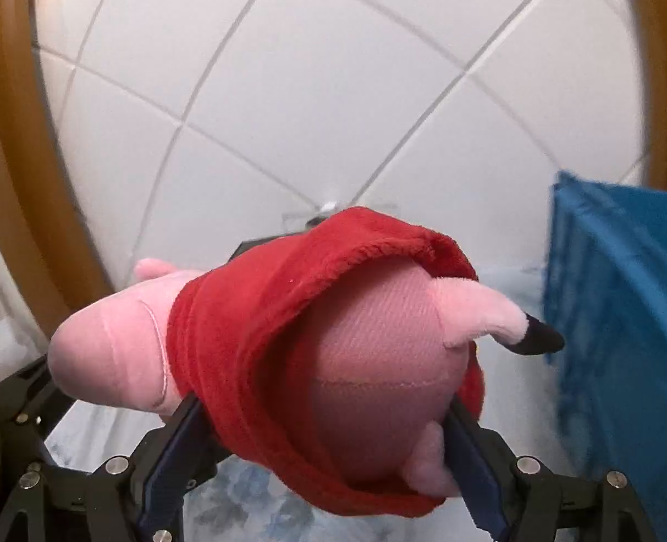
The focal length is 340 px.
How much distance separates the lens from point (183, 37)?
562mm

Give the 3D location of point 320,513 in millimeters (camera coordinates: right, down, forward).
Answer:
(-13, 283, 326)

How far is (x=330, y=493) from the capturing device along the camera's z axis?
82mm

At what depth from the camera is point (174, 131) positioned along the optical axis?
680 mm

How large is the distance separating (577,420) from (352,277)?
1.031 ft

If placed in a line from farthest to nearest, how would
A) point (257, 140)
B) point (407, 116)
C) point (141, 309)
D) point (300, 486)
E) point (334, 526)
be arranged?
1. point (257, 140)
2. point (407, 116)
3. point (334, 526)
4. point (141, 309)
5. point (300, 486)

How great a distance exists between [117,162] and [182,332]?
0.87 meters

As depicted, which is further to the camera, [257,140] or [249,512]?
[257,140]

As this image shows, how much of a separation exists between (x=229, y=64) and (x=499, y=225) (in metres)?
0.67

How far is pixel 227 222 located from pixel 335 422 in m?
0.75

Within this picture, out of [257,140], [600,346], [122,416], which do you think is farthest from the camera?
[257,140]

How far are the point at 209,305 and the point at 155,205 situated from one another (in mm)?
819

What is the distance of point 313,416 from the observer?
0.09m

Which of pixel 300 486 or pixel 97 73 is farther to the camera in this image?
pixel 97 73

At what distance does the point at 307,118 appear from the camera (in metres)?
0.64

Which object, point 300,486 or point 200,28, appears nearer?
point 300,486

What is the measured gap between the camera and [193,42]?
56.8cm

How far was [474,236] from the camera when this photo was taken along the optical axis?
69.5 cm

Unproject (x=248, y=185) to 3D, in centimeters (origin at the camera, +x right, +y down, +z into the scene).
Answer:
(-18.6, -19.3, 72.4)

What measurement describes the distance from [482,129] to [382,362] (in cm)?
65.2

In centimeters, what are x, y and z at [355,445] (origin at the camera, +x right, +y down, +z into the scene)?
(0.6, 4.9, 8.6)

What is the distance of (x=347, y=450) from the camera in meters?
0.09

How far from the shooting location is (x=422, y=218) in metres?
0.70
